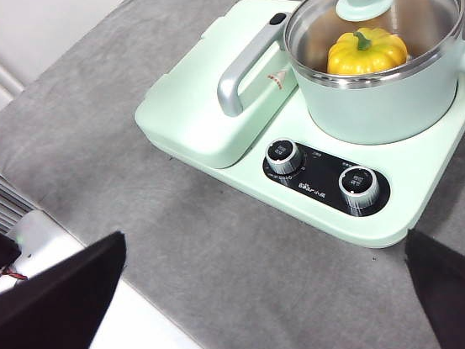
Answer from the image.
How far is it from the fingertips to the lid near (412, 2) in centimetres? 31.4
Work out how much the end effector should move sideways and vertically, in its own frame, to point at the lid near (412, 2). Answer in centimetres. right: 13.6, then up: 7.4
